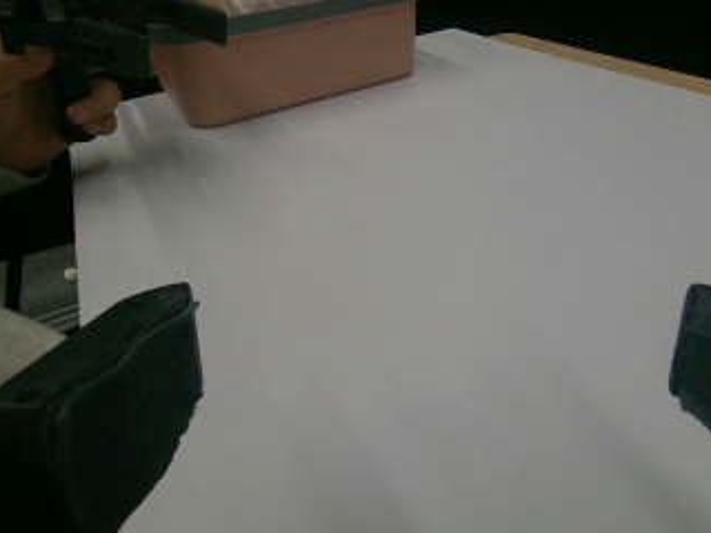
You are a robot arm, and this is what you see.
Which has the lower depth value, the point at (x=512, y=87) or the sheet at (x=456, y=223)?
The sheet at (x=456, y=223).
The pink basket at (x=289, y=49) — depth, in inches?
Approximately 17.2 in.
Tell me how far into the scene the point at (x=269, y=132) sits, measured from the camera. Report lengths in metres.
Approximately 0.432 m.
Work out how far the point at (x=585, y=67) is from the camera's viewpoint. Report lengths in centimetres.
Approximately 48.5 cm.
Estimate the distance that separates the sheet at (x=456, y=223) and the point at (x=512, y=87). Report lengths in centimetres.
Approximately 24.4 cm.
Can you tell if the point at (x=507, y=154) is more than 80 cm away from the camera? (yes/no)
No.
